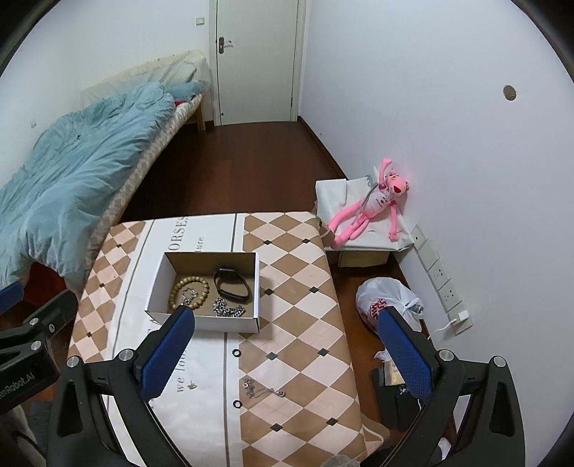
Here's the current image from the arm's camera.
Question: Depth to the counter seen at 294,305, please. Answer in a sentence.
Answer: The depth of the counter seen at 294,305 is 380 mm.

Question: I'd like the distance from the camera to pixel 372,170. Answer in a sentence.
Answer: The distance between the lens and pixel 372,170 is 1008 mm.

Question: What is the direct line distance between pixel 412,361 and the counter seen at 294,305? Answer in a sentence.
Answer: Pixel 412,361 and the counter seen at 294,305 sit about 320 mm from each other.

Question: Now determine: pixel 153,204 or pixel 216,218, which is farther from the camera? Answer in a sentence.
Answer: Comparing pixel 216,218 and pixel 153,204, the more distant object is pixel 153,204.

